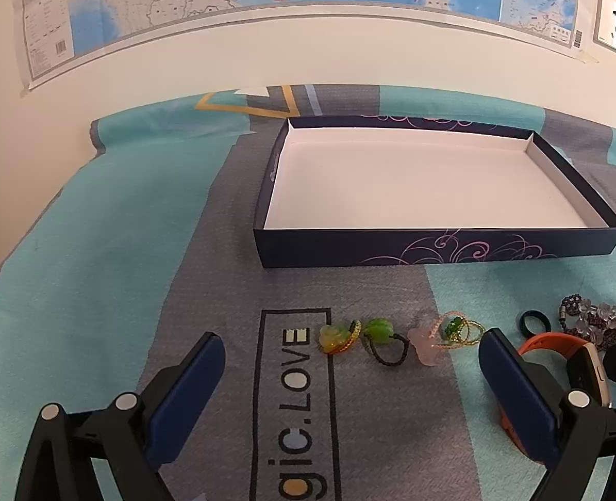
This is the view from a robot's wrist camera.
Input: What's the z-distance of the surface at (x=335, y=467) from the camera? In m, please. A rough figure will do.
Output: Around 0.11m
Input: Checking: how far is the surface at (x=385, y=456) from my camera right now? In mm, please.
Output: Around 117mm
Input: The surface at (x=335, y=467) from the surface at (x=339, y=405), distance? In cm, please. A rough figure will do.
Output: Around 3cm
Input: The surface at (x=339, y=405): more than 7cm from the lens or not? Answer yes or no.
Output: Yes
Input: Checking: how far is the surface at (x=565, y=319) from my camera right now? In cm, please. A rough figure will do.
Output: Around 15cm
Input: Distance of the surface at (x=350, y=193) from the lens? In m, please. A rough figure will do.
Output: Around 0.25m
